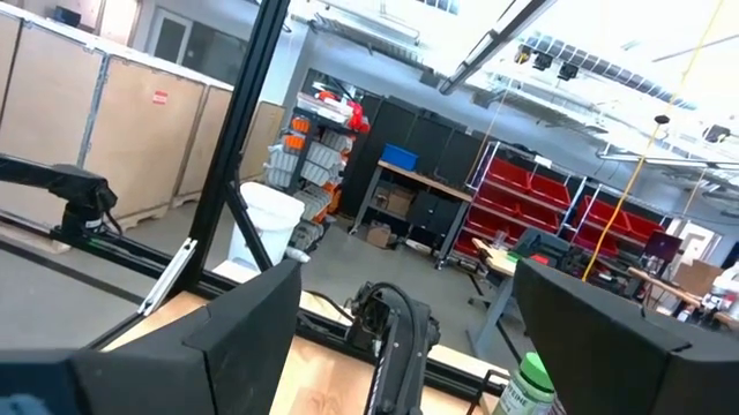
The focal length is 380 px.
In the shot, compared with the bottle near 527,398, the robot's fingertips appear higher.
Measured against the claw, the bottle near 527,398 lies right.
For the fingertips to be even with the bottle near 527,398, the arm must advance 22 cm.
